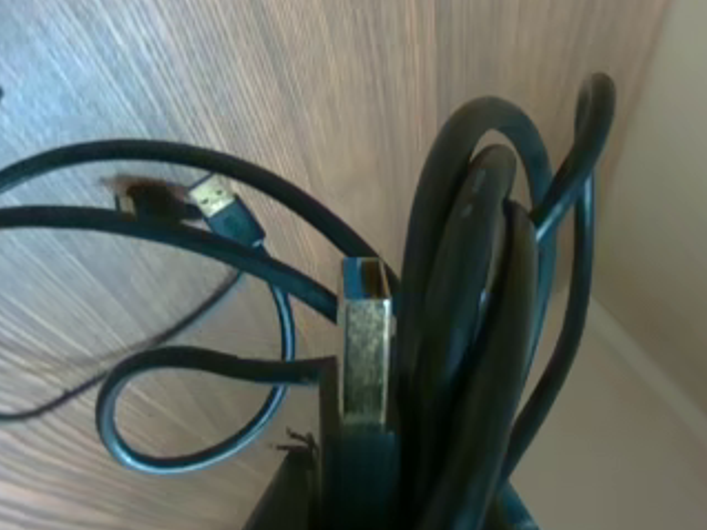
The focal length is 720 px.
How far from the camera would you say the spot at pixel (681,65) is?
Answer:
Estimated at 59.7 cm.
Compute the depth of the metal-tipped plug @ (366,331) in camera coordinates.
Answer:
Close to 7.4 cm.
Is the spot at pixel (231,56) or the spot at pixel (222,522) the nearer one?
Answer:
The spot at pixel (231,56) is closer.
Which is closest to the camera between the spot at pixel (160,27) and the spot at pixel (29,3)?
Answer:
The spot at pixel (29,3) is nearer the lens.
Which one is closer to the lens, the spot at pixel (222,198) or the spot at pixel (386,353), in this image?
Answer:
The spot at pixel (386,353) is nearer the lens.
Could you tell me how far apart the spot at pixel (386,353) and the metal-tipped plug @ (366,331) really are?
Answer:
I get 0.3 cm.
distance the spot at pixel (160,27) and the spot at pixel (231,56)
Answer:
Best guess: 4.2 cm.
